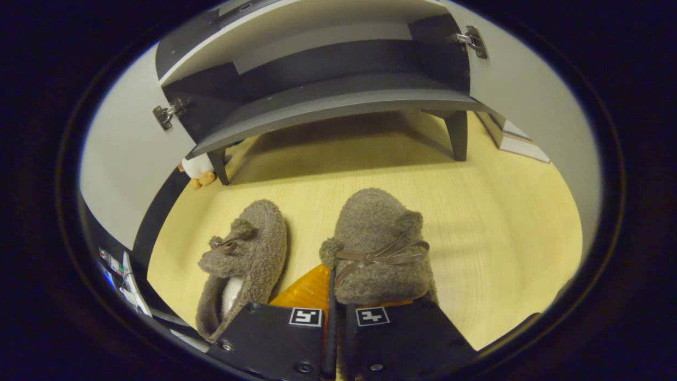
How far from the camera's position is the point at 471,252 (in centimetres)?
14.5

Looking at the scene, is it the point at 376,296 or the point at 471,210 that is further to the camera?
the point at 471,210

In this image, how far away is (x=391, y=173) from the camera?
0.25 meters

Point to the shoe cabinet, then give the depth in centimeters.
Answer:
[337,101], 18.6 centimeters

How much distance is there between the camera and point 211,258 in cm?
11.8

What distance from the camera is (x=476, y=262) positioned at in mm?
135

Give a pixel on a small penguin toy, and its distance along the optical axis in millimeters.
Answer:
(197, 168), 342 millimeters

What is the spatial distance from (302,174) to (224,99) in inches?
12.09

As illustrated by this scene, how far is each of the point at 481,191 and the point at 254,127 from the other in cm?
33.4

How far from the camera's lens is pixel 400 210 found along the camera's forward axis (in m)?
0.14

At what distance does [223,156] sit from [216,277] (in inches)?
10.89

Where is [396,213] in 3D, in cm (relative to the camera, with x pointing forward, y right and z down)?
(13.8, 4.8, 2.2)

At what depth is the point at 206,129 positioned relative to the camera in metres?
0.26

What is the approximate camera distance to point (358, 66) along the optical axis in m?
0.33

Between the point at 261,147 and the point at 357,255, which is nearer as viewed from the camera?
the point at 357,255

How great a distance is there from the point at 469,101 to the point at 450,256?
0.20 meters

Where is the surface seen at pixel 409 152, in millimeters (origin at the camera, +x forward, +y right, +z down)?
(276, 122, -73)

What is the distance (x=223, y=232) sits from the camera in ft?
0.80

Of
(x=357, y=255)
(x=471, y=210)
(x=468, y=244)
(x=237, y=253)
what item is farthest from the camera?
(x=471, y=210)
